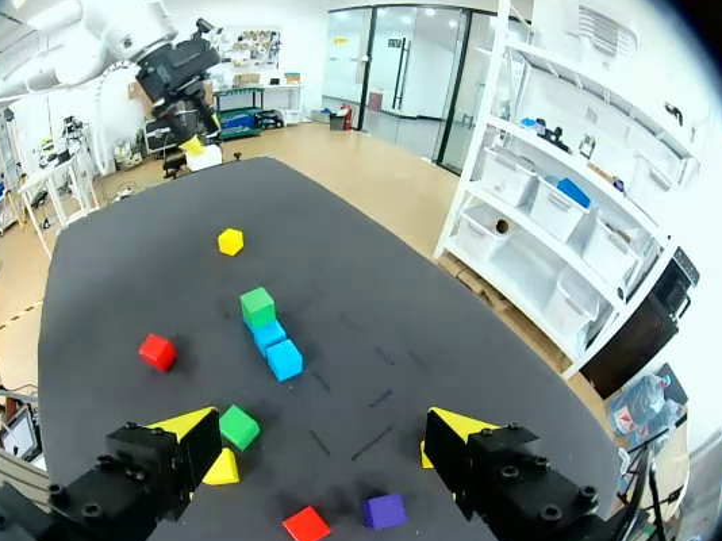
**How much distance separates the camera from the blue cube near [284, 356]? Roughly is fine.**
30 cm

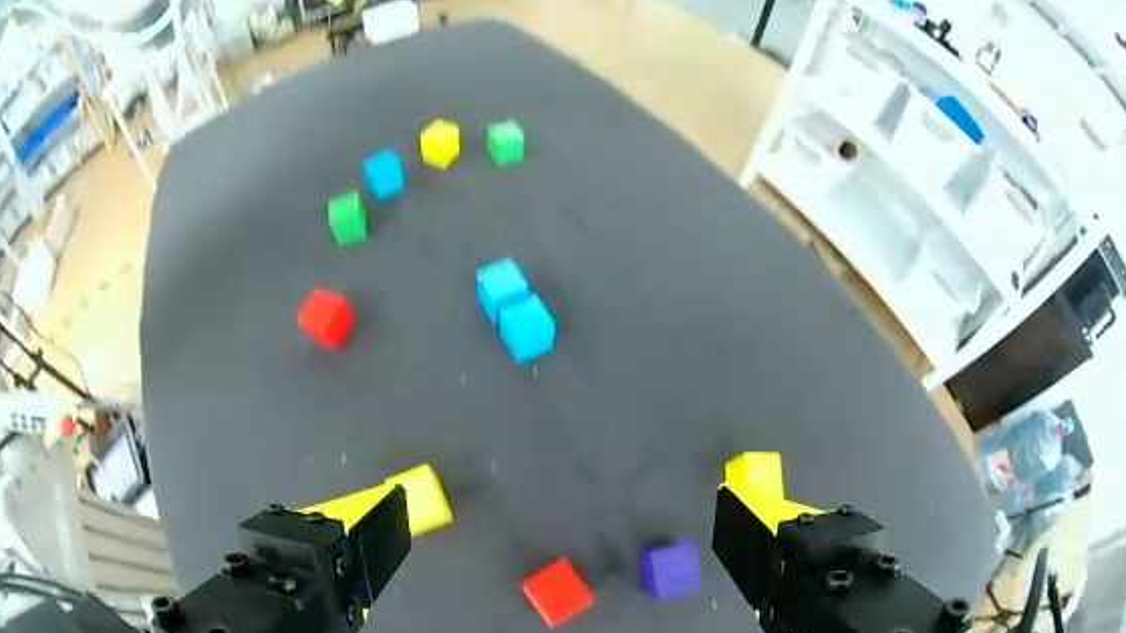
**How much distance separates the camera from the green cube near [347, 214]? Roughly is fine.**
33 cm

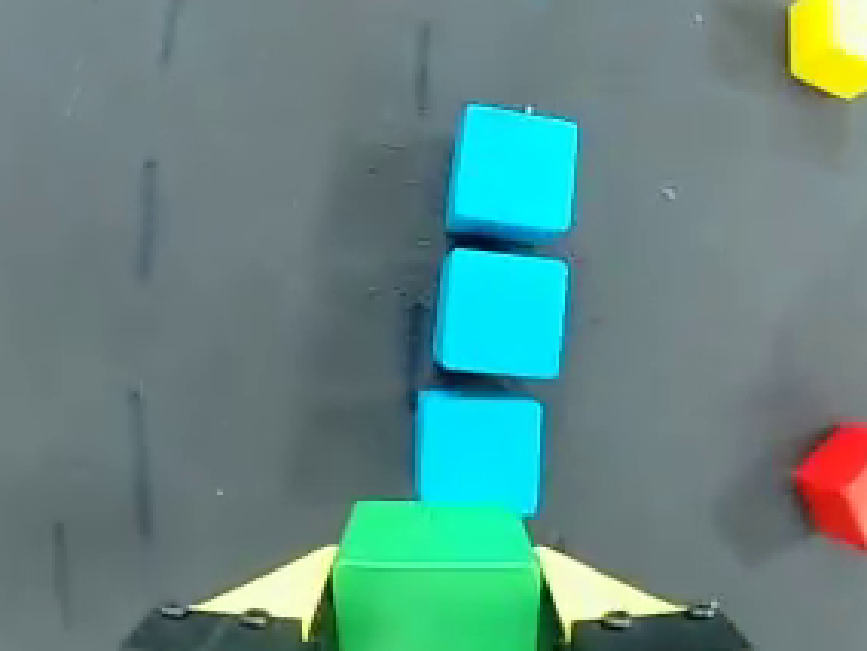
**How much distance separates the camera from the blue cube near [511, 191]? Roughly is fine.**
16 cm

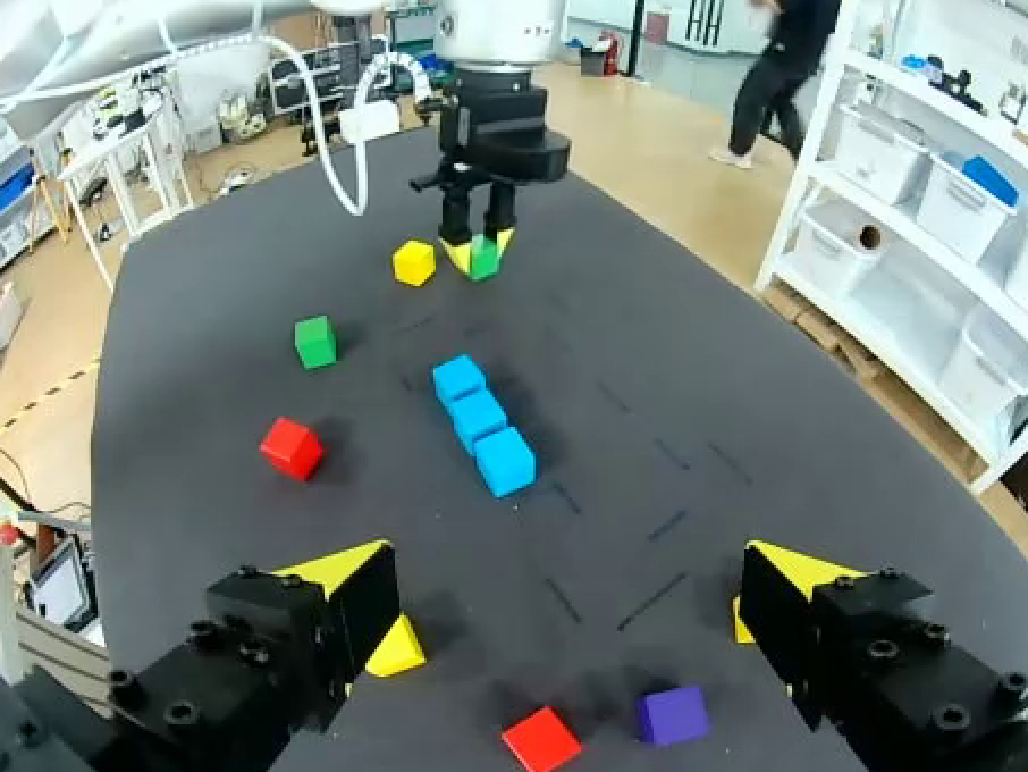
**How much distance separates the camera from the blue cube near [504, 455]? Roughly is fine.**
30 cm

